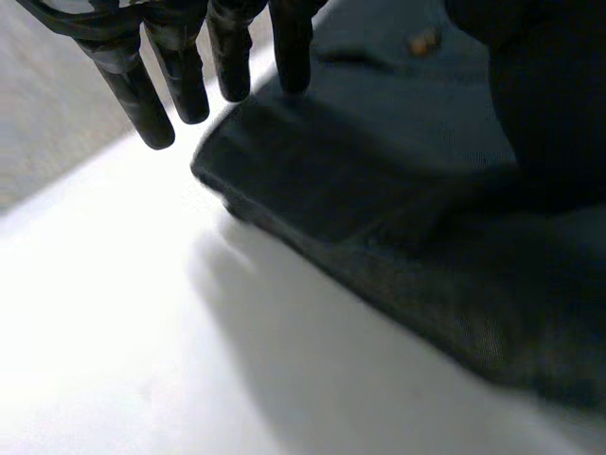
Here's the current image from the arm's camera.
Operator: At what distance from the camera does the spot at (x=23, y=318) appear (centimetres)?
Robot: 39.5 cm.
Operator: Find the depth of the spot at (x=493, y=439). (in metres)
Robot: 0.235 m.
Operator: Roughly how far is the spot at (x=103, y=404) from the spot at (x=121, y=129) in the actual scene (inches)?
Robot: 16.6 in.
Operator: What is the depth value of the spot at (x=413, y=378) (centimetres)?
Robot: 26.8 cm.
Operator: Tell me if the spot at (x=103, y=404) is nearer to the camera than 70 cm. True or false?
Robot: True.
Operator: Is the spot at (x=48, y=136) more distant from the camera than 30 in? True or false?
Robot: False.
